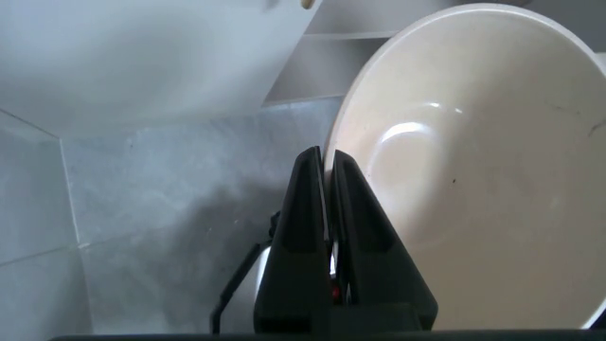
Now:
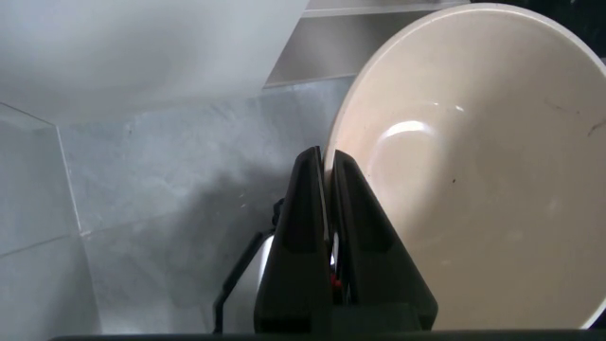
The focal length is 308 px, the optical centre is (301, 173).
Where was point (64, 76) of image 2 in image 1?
[78, 91]
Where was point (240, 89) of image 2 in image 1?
[239, 106]
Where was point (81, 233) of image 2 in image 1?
[80, 245]
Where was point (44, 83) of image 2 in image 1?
[58, 98]
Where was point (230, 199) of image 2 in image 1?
[227, 213]
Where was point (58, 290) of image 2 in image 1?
[55, 301]
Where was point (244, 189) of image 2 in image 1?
[241, 204]
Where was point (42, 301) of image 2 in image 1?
[39, 312]
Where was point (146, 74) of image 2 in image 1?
[153, 90]
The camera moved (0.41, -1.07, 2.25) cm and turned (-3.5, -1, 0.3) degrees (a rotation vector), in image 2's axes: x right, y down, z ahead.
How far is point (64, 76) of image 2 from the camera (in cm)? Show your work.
Match in image 1: (78, 91)
Lens distortion: small
Without the rotation = (78, 91) rotated by (3.5, 1, -0.3) degrees = (82, 73)
Disparity in x = 82 - 64 = 18 px
Pixels from centre = 82 - 301 = -219 px
Depth = (focal length × move right - pixels from centre × move ahead) / disparity = (308 × 0.41 - (-219) × 2.25) / 18 = (126.28 - (-492.75)) / 18 = 619.03 / 18 = 34.4 cm
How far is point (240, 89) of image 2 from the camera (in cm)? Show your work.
Match in image 1: (239, 106)
Lens distortion: small
Without the rotation = (239, 106) rotated by (3.5, 1, -0.3) degrees = (243, 87)
Disparity in x = 243 - 240 = 3 px, too small to triangulate
Depth by eye ≈ 57.4 cm
